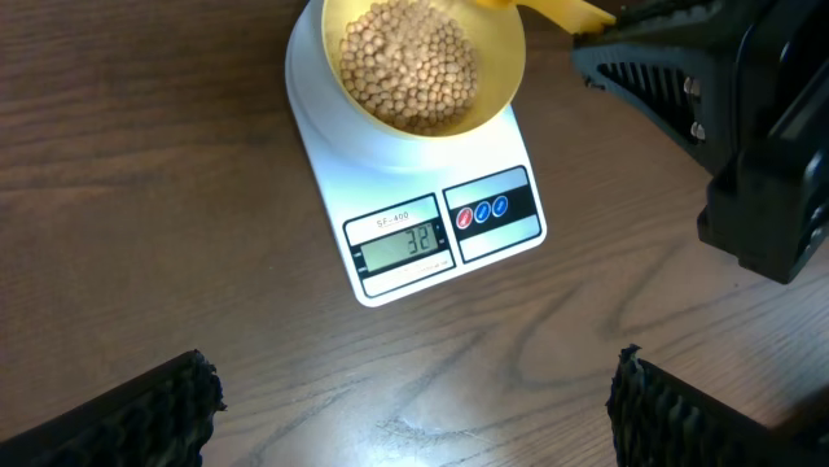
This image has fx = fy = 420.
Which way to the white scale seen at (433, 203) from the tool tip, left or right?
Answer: It's right for the white scale seen at (433, 203).
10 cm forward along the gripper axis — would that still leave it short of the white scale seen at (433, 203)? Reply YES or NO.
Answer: YES
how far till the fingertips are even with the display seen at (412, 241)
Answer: About 19 cm along the axis.
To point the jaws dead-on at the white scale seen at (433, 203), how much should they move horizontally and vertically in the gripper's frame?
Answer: The gripper should go 1 cm to the right and 4 cm down.
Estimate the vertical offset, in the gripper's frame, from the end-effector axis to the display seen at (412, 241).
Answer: For the arm to point straight at the display seen at (412, 241), its up/down shift in the tool frame is 6 cm down.
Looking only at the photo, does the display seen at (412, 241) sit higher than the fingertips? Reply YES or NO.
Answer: YES.
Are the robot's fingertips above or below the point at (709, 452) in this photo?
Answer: The robot's fingertips appear above the point at (709, 452) in the photo.
